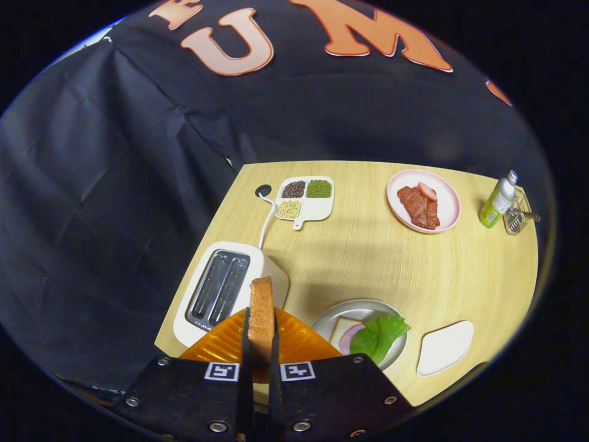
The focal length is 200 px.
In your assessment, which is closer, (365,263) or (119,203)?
(365,263)

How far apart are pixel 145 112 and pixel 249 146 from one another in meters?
0.534

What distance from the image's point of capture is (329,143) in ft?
2.249

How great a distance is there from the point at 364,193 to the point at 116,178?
87.6 cm

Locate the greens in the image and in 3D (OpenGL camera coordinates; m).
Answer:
(380, 334), at (0.157, -0.215, -0.271)

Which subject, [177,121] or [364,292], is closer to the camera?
[364,292]

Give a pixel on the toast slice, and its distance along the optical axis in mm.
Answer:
[262,313], 110 mm

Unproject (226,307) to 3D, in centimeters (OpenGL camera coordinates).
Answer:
(-9.5, -14.4, -25.5)

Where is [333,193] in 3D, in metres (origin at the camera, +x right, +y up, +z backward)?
(0.105, 0.085, -0.526)

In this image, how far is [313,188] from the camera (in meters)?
0.559

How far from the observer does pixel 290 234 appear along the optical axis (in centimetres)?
50.5

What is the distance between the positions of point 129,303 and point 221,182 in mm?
829

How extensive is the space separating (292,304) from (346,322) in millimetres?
124

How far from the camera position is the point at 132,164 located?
1.958 ft

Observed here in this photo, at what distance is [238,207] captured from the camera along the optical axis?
62.0 centimetres

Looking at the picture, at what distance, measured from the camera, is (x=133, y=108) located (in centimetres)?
50.3

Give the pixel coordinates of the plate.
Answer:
(354, 306)

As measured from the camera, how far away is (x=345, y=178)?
0.572 metres

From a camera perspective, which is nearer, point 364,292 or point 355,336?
point 355,336

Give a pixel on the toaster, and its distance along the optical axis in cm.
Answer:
(224, 288), 27.5 cm

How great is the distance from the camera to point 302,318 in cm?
36.6
